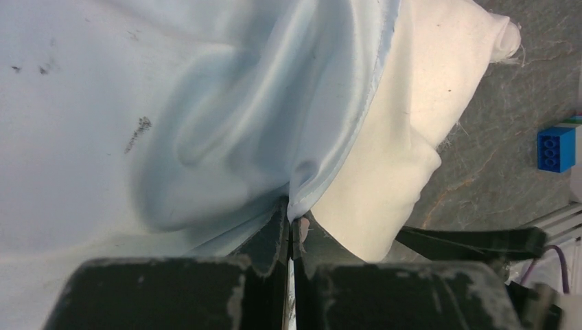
### Where in the image do you see the blue brick, and how far from the camera (in centimeters)?
x=556, y=148, 47 centimeters

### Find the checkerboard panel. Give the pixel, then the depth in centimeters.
I can't answer that: there isn't a checkerboard panel in the photo.

